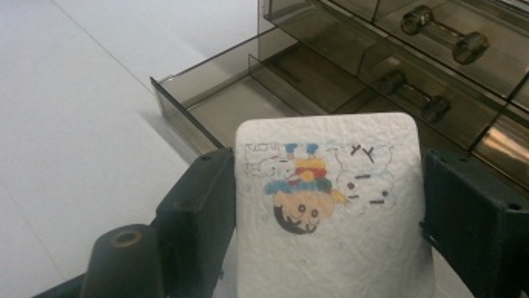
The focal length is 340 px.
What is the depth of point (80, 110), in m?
0.203
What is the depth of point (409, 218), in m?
0.086
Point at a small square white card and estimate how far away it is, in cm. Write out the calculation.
Position in the image: (333, 250)
Opposite edges: (237, 216), (424, 207)
Size in pixels = √((424 - 237)² + (216 - 207)²) = 187 px
True size ≈ 4.9 cm
Distance from the camera = focal length × true size / size in pixels = 340 × 4.9 / 187 = 8.9 cm
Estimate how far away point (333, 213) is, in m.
0.087
